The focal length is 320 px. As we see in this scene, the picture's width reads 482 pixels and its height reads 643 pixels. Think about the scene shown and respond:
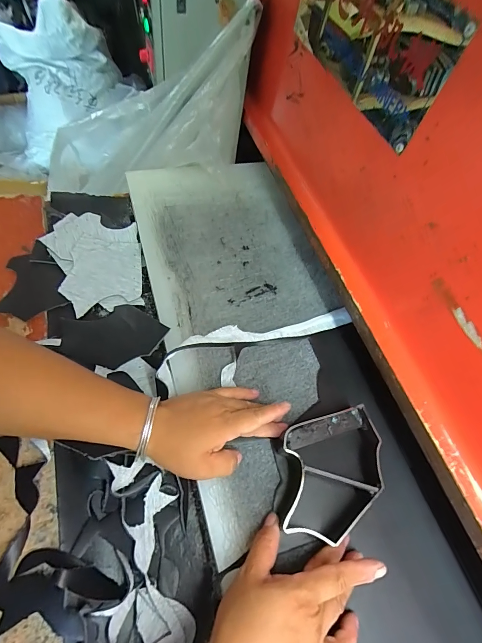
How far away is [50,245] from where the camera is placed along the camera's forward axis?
453 mm

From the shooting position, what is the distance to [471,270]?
0.283 meters

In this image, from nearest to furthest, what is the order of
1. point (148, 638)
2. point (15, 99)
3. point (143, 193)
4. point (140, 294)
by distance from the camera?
point (148, 638) < point (140, 294) < point (143, 193) < point (15, 99)

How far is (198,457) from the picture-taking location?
30.6cm

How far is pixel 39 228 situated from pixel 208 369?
13.02 inches

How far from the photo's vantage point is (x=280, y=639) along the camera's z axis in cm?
24.4

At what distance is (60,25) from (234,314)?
2.943 ft

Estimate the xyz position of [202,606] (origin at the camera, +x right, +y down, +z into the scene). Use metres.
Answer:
(-0.038, 0.281, 0.320)

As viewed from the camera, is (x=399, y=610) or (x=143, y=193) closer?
(x=399, y=610)

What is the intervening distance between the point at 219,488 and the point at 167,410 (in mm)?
102

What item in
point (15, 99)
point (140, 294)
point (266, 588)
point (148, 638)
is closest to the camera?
point (266, 588)

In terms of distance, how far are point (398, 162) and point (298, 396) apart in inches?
10.94

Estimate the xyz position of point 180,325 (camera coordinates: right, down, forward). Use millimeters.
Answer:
(-79, 5, 427)

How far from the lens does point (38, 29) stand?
84.1 cm

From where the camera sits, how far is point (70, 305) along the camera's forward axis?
0.440m

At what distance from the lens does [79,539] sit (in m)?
0.316

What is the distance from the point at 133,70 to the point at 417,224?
1228 millimetres

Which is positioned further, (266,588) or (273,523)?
(273,523)

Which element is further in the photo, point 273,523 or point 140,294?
point 140,294

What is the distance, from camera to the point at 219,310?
44.6 cm

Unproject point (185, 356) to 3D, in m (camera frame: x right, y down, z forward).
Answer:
(-0.071, 0.044, 0.410)

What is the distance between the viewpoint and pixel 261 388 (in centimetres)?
40.2

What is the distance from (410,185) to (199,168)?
1.169 feet
